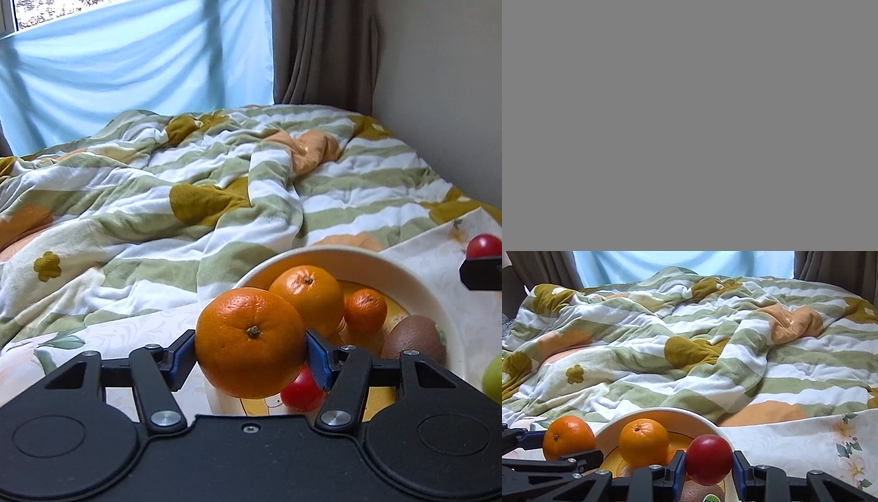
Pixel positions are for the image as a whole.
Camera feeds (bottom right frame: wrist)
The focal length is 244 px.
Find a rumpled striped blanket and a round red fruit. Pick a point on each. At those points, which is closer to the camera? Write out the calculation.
Rumpled striped blanket: pixel (704, 354), depth ≈ 63.2 cm
Round red fruit: pixel (708, 456), depth ≈ 12.9 cm
Comparison: 12.9 < 63.2
Answer: round red fruit
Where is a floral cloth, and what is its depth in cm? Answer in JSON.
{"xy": [817, 446], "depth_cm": 27.2}
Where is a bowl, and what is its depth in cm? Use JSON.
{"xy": [671, 412], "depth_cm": 28.7}
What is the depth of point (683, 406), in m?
0.49
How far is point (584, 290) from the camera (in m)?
1.12
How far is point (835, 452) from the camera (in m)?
0.26
